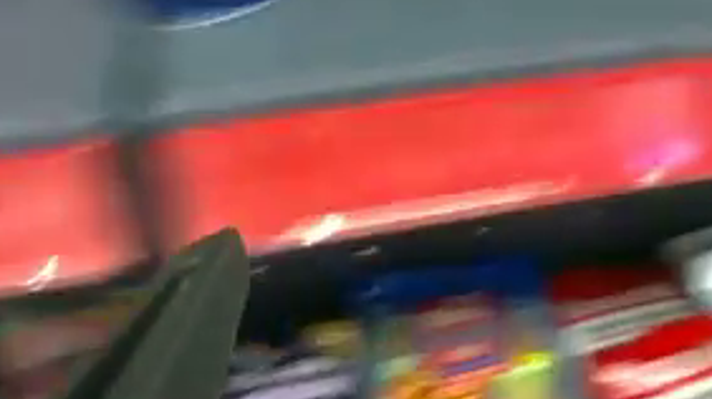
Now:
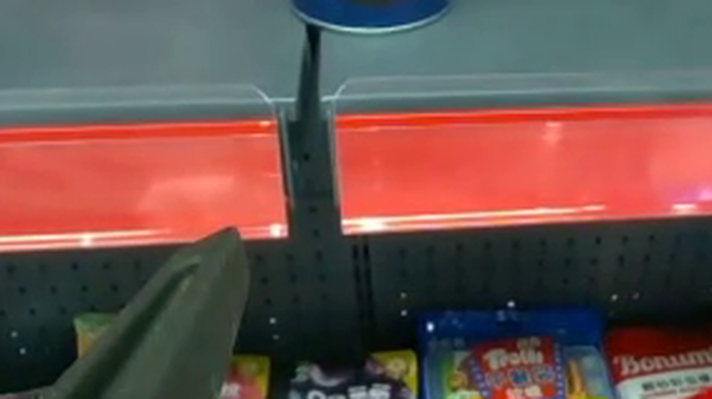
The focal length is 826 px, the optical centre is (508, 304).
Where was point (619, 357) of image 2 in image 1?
[561, 302]
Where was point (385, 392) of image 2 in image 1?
[323, 366]
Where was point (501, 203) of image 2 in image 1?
[365, 206]
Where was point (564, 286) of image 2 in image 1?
[499, 235]
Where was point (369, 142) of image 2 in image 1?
[206, 156]
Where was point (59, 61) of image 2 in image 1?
out of view
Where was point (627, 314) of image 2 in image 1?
[567, 253]
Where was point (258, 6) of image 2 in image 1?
out of view
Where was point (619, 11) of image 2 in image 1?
out of view
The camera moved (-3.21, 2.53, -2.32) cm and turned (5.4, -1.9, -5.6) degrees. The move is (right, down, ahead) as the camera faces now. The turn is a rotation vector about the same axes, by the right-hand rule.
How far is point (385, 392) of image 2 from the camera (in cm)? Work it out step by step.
In image 1: (323, 366)
Lens distortion: small
With the camera's turn undone = (323, 366) rotated by (-5.4, 1.9, 5.6) degrees = (341, 427)
Disparity in x = 341 − 385 = -44 px
Pixels from centre = 341 − 508 = -167 px
Depth = (focal length × move right − pixels from centre × move ahead) / disparity = (826 × (-3.21) − (-167) × (-2.32)) / (-44) = (-2651.46 − 387.44) / (-44) = -3038.9 / (-44) = 69.1 cm
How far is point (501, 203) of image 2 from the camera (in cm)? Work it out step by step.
In image 1: (365, 206)
Lens distortion: small
With the camera's turn undone = (365, 206) rotated by (-5.4, 1.9, 5.6) degrees = (400, 273)
Disparity in x = 400 − 501 = -101 px
Pixels from centre = 400 − 508 = -108 px
Depth = (focal length × move right − pixels from centre × move ahead) / disparity = (826 × (-3.21) − (-108) × (-2.32)) / (-101) = (-2651.46 − 250.56) / (-101) = -2902.02 / (-101) = 28.7 cm
